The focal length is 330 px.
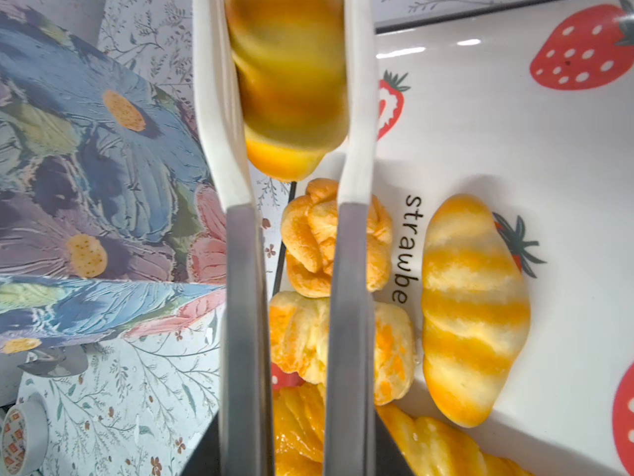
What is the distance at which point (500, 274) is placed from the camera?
19.8 centimetres

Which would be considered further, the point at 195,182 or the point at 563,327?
the point at 195,182

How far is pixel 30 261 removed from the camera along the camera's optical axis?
0.17 metres

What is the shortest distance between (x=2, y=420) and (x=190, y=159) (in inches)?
23.69

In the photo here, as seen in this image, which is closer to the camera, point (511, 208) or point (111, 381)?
point (511, 208)

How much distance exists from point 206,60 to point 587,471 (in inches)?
10.46

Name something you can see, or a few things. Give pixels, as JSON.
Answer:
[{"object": "striped roll", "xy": [289, 58]}]

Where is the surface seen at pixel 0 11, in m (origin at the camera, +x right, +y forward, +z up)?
(-0.206, 0.201, 0.138)

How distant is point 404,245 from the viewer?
0.26 metres

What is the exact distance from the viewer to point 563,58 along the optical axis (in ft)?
0.72

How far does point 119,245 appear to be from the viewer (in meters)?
0.21

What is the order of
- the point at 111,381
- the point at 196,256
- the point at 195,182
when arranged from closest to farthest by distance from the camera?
the point at 196,256 → the point at 195,182 → the point at 111,381

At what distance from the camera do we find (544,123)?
221mm

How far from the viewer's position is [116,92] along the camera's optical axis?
0.26m

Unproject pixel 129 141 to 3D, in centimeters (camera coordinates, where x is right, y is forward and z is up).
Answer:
(-14.8, 25.3, 7.1)

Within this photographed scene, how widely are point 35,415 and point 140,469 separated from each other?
239 millimetres

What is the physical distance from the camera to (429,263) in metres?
0.22

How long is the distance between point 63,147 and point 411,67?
0.26 m
